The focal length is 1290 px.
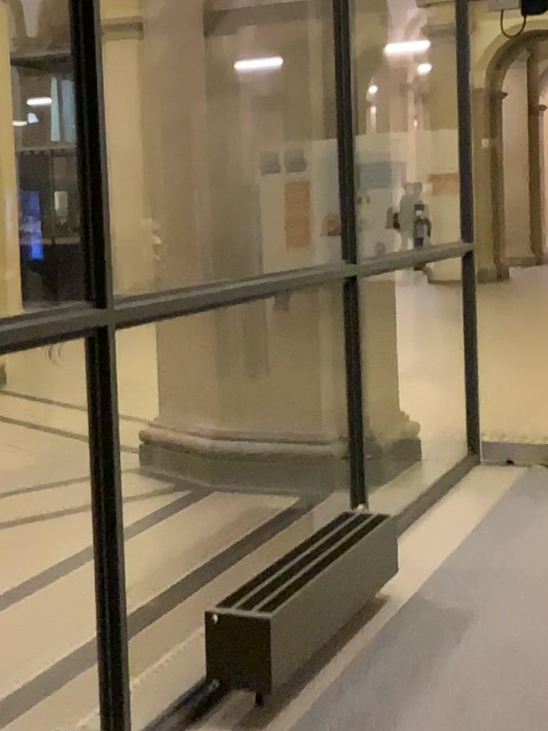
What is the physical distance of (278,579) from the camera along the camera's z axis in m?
3.91

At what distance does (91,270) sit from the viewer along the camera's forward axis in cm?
312

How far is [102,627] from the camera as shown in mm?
3016

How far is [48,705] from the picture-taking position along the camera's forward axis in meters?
3.67

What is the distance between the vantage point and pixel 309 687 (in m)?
3.79
